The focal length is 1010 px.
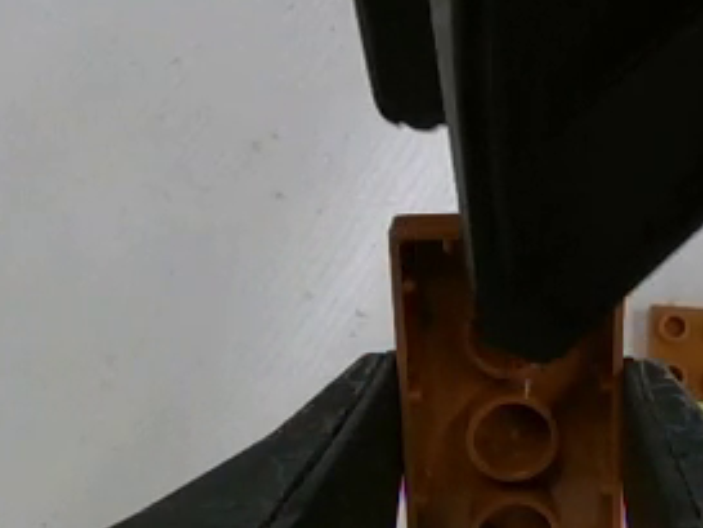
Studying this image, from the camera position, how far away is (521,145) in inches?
4.08

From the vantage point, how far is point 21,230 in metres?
0.367

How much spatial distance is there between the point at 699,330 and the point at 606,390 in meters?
0.184

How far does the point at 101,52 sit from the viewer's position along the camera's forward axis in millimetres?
379

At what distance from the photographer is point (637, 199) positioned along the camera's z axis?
0.110 metres

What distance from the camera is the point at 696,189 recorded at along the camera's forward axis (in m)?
0.109

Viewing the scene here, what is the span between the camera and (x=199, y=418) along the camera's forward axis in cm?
33.9

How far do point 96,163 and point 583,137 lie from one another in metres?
0.287

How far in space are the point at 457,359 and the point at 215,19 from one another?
10.21 inches

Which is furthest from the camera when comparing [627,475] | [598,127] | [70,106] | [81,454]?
[70,106]

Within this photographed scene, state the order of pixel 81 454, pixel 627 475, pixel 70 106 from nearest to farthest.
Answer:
pixel 627 475, pixel 81 454, pixel 70 106

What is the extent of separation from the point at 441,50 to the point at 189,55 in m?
0.281

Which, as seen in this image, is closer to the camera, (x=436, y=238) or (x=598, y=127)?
(x=598, y=127)

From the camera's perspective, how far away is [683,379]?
0.985 feet

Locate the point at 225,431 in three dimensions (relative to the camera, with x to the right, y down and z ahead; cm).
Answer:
(-3.9, 5.4, 33.6)

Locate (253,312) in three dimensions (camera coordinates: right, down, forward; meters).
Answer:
(-0.031, 0.016, 0.344)

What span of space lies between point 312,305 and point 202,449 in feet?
0.189

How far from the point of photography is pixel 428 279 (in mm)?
143

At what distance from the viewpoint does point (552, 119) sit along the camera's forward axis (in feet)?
0.336

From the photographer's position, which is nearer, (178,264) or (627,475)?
(627,475)

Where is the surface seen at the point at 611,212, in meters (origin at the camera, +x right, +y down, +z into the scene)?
(0.029, -0.006, 0.110)

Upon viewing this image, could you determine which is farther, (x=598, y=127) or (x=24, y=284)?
(x=24, y=284)

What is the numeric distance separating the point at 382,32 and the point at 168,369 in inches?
8.16
